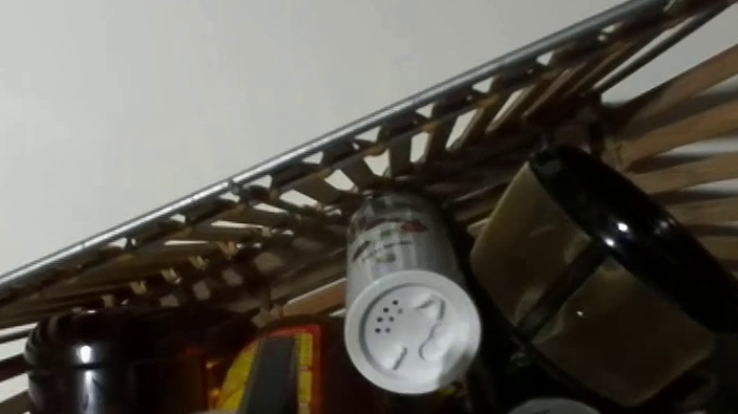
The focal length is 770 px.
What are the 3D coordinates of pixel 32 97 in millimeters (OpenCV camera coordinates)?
(-135, -43, 311)

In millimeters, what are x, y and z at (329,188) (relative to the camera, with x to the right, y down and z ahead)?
(-15, -7, 284)

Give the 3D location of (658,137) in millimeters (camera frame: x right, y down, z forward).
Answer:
(104, -24, 280)

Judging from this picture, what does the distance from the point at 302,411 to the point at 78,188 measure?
0.146m

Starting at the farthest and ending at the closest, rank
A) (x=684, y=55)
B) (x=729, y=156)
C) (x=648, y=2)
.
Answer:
(x=684, y=55), (x=729, y=156), (x=648, y=2)

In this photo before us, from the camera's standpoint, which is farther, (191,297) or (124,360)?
(191,297)

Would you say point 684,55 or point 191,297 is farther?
point 191,297

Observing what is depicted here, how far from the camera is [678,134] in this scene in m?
0.272

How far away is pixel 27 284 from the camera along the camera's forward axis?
234 millimetres

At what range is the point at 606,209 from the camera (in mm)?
227

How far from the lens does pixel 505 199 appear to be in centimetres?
25.6

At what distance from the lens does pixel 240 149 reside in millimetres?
318

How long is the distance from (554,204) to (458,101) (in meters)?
0.042

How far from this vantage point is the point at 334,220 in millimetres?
315

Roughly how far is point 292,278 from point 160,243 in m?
0.093

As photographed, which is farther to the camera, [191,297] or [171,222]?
[191,297]

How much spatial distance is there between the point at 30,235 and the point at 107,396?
9.4 centimetres

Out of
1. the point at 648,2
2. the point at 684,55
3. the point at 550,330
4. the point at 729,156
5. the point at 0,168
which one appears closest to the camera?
the point at 648,2

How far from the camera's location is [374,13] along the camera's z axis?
0.998 feet

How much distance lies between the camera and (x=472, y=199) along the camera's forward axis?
31.7 centimetres

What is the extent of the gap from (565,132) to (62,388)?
0.690ft

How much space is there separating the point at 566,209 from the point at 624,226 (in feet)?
0.056

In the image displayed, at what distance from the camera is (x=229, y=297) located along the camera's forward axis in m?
0.324
